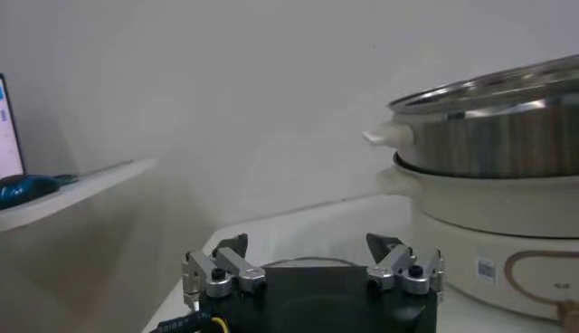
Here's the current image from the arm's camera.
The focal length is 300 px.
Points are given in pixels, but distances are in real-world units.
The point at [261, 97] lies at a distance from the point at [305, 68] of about 11.3 cm.
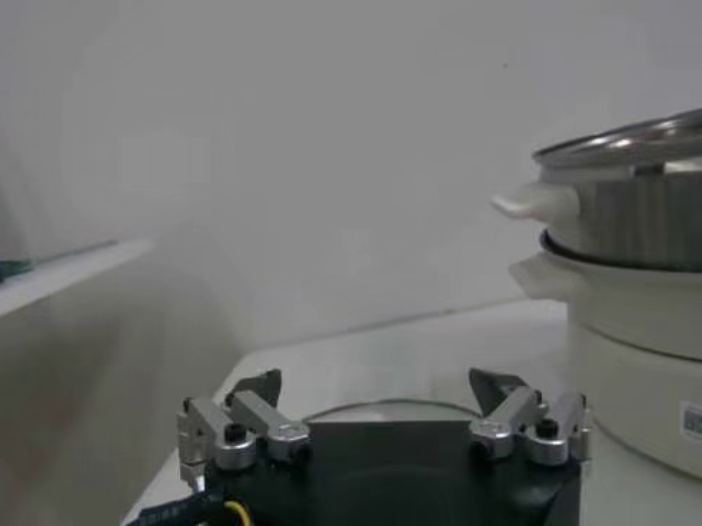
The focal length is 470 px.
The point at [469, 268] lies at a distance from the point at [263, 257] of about 30.0 cm.
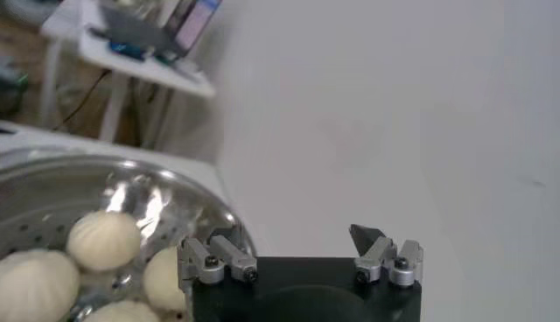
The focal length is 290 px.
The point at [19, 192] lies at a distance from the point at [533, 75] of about 59.5 cm.
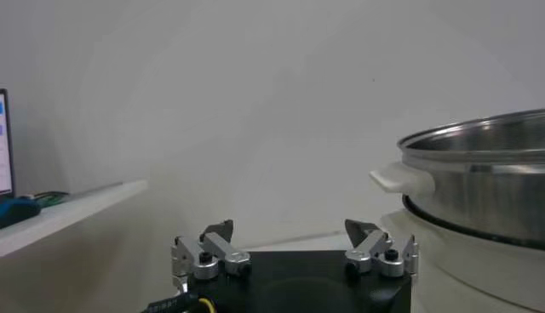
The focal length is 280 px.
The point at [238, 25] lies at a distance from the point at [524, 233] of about 58.5 cm.
